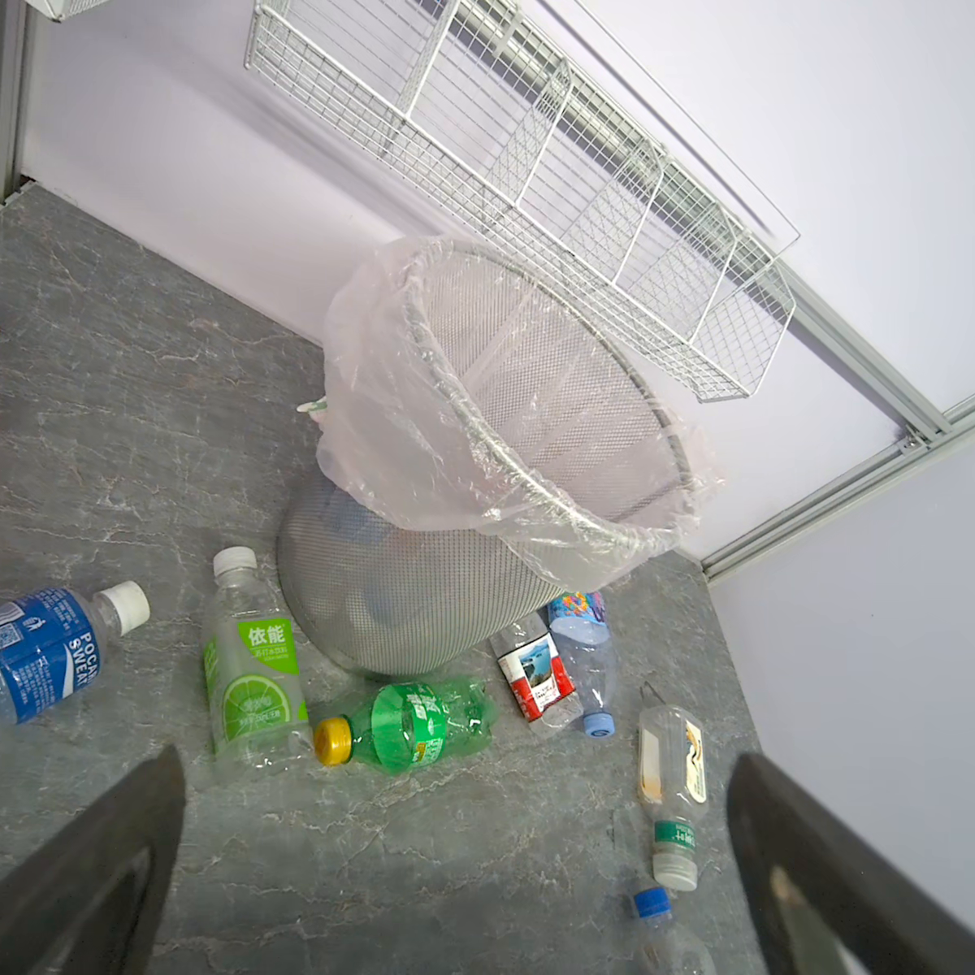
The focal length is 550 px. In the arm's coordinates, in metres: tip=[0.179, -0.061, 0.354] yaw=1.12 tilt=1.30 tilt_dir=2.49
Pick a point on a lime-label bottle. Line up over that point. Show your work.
Lime-label bottle: pixel (249, 631)
Where the gripper would land: (72, 966)
Gap right in the image ≈ 0.034 m
Gap up in the image ≈ 0.172 m
Image right, in the arm's axes = (cos(yaw), sin(yaw)) = (cos(1.12), sin(1.12)) = (0.436, 0.900)
Image up, in the arm's axes = (-sin(yaw), cos(yaw)) = (-0.900, 0.436)
Move = gap right × image right + gap up × image up = 0.034 × (0.436, 0.900) + 0.172 × (-0.900, 0.436) = (-0.140, 0.106) m
Goal = tip + move = (0.179, -0.061) + (-0.140, 0.106) = (0.039, 0.045) m
Distance to move = √((-0.140)² + 0.106²) = 0.176 m
Lined up before moving (within 0.02 m)? 0.176 ≥ 0.02, so no
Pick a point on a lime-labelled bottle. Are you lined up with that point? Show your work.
Lime-labelled bottle: pixel (406, 725)
Where the gripper would land: (72, 966)
Gap right in the image ≈ 0.169 m
Gap up in the image ≈ 0.137 m
Image right, in the arm's axes = (cos(yaw), sin(yaw)) = (cos(1.12), sin(1.12)) = (0.436, 0.900)
Image up, in the arm's axes = (-sin(yaw), cos(yaw)) = (-0.900, 0.436)
Move = gap right × image right + gap up × image up = 0.169 × (0.436, 0.900) + 0.137 × (-0.900, 0.436) = (-0.050, 0.212) m
Goal = tip + move = (0.179, -0.061) + (-0.050, 0.212) = (0.129, 0.151) m
Distance to move = √((-0.050)² + 0.212²) = 0.218 m
Lined up (within 0.02 m)? 0.218 ≥ 0.02, so no
